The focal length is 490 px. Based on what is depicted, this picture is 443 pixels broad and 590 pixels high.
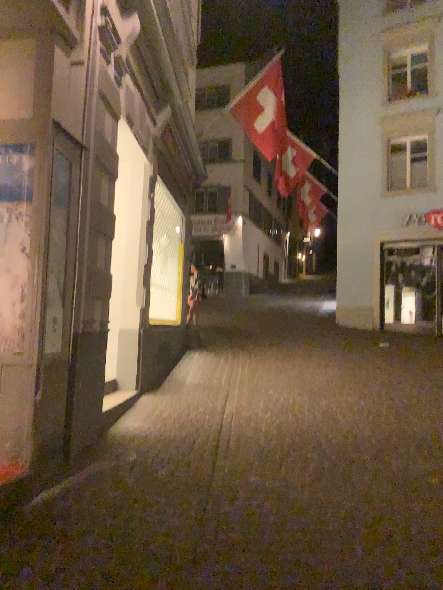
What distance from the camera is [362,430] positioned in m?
4.85

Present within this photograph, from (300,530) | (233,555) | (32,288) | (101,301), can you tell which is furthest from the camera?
(101,301)

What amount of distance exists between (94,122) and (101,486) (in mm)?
2776

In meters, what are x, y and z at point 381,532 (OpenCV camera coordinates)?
(0.96, 1.46, 2.93)

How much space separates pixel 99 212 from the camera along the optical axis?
4078 mm

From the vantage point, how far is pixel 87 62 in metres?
3.79

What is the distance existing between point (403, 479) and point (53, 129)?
3633mm

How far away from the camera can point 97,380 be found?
166 inches

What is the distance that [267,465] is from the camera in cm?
396

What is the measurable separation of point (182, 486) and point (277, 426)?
166cm

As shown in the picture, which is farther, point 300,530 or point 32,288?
point 32,288

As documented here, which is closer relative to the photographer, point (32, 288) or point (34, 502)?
point (34, 502)

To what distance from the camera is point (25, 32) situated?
3330 millimetres

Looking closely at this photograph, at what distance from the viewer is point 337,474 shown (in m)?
3.81

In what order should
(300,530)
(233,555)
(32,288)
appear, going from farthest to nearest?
(32,288) → (300,530) → (233,555)

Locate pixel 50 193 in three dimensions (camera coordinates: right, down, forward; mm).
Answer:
(-1163, -651, 3369)

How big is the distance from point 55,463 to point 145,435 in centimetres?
111

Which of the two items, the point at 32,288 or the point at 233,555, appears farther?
the point at 32,288

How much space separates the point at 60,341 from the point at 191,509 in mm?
1471

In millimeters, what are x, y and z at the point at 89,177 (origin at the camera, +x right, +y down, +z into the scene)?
(-1034, -880, 3893)

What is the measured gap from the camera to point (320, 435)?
15.5 feet

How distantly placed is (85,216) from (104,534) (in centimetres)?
228

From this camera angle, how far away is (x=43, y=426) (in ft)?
10.8
